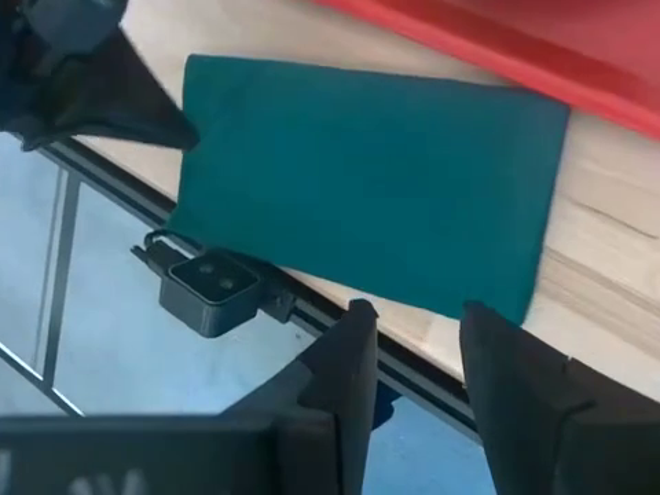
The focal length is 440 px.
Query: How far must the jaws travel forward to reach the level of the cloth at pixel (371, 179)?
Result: about 15.2 cm
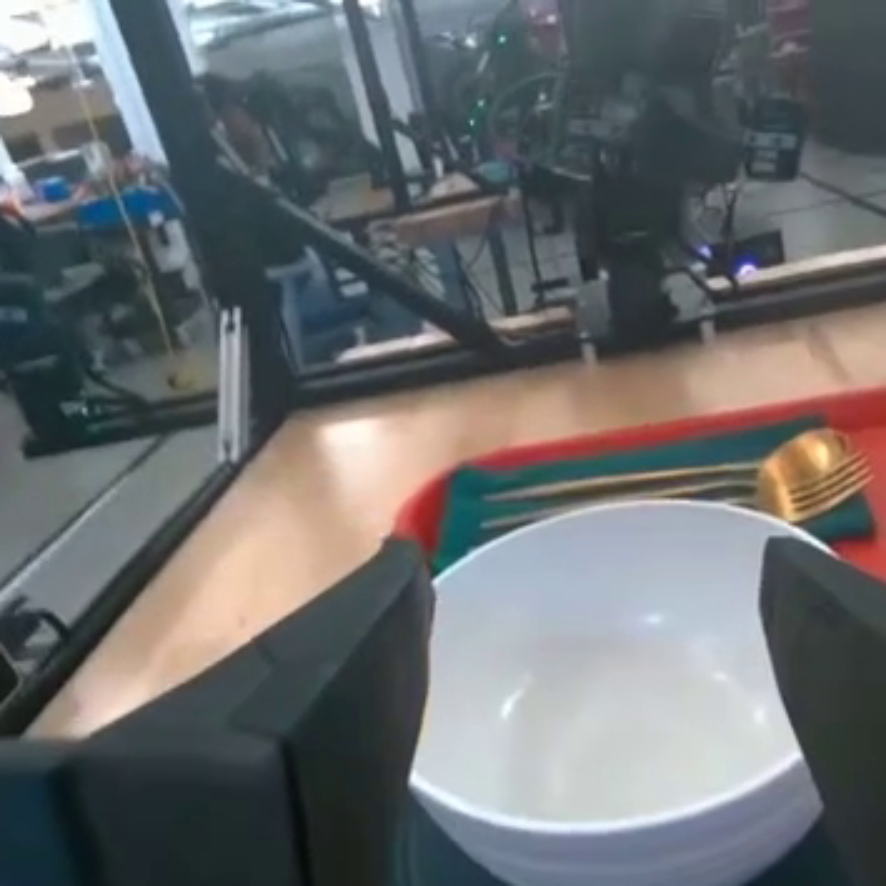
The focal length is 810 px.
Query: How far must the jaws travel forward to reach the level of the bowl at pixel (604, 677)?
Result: about 15.3 cm
